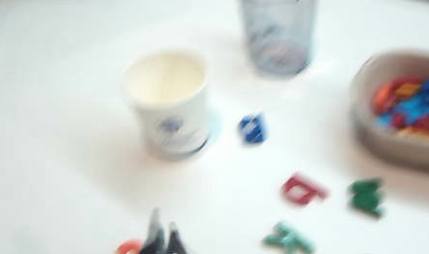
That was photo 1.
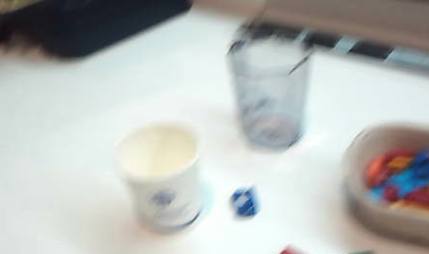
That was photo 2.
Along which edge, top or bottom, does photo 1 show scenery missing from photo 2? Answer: bottom
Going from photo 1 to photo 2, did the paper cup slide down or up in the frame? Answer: down
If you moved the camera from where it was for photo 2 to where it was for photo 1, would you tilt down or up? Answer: down
